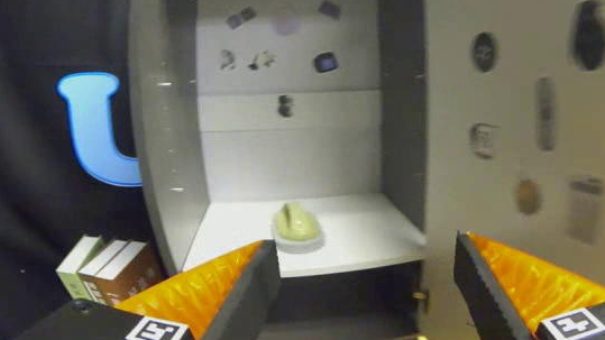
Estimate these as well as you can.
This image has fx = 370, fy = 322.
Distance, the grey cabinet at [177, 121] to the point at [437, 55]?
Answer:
37.4 cm
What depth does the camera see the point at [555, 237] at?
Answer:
22.9 cm
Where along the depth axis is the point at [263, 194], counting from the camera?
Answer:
73.2 cm
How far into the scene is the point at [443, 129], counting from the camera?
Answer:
38.6 cm
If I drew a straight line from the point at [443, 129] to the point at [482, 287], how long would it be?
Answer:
30.7 cm
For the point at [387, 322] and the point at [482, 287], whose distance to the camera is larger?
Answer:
the point at [387, 322]
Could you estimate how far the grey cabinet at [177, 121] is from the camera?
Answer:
52.0 cm
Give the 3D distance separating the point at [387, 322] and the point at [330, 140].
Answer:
40.9 cm
